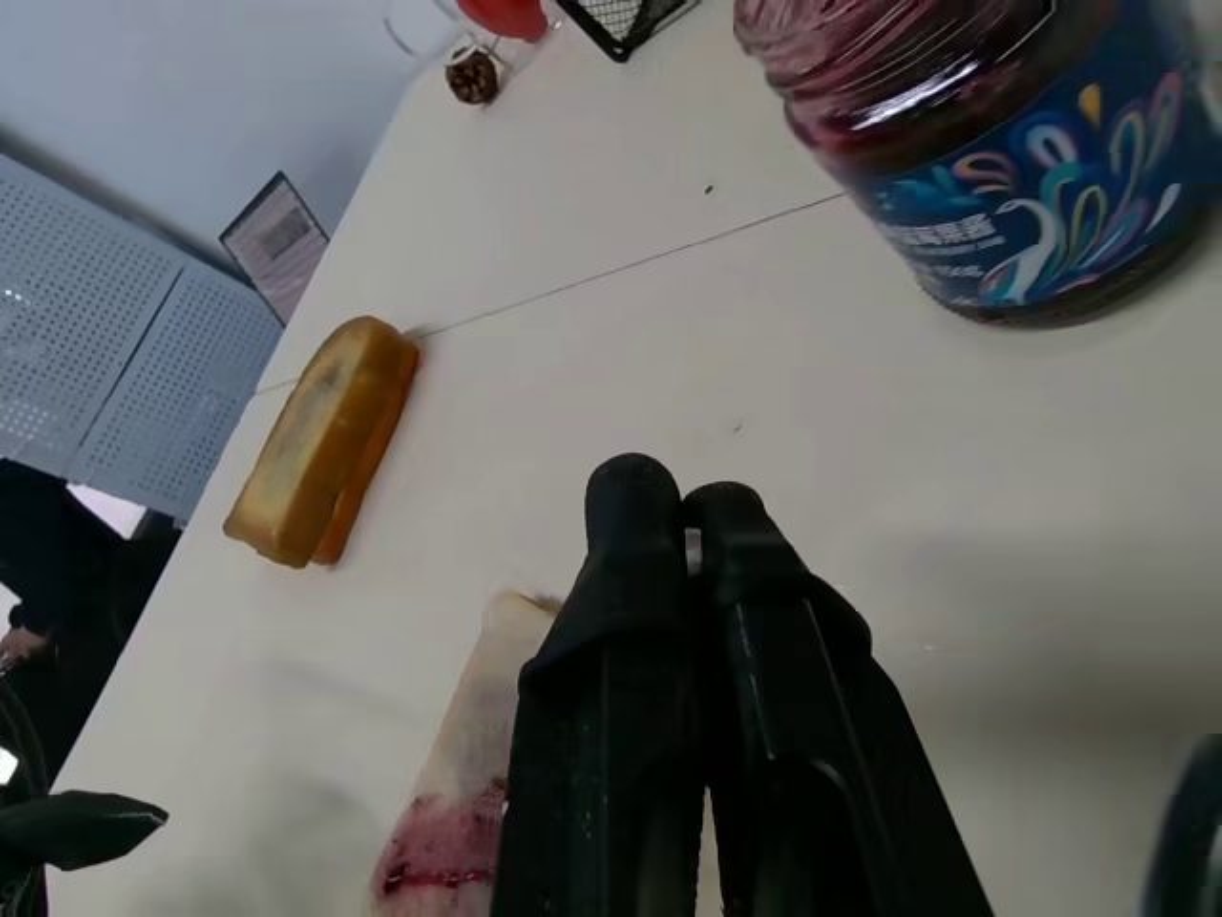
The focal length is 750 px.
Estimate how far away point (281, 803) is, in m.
0.30
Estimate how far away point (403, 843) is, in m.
0.22
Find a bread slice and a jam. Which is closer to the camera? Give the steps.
Bread slice: at (340, 411), depth ~ 38.5 cm
Jam: at (1024, 144), depth ~ 11.8 cm
Compare the depths: 11.8 < 38.5
Closer: jam
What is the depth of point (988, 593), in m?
0.14
